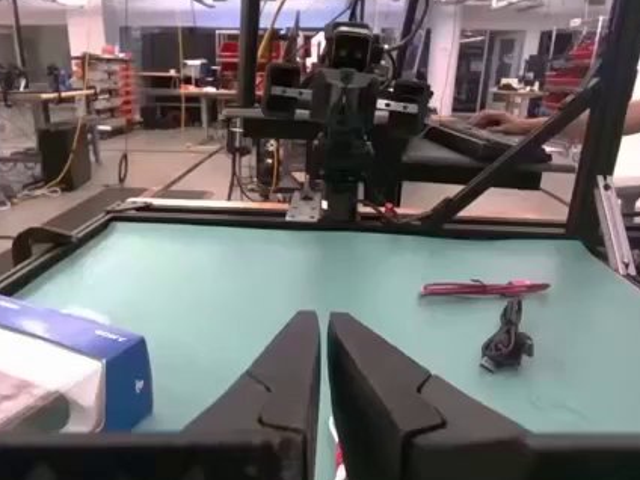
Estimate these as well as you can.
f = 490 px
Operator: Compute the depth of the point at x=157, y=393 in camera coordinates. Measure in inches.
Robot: 15.2 in
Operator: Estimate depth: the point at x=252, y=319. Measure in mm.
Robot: 505 mm
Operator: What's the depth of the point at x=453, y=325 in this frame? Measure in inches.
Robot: 19.7 in
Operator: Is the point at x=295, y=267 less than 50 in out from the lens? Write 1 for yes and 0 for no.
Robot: 1
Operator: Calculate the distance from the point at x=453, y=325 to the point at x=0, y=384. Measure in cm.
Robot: 39.6 cm
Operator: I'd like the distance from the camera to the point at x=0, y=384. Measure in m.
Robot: 0.295 m
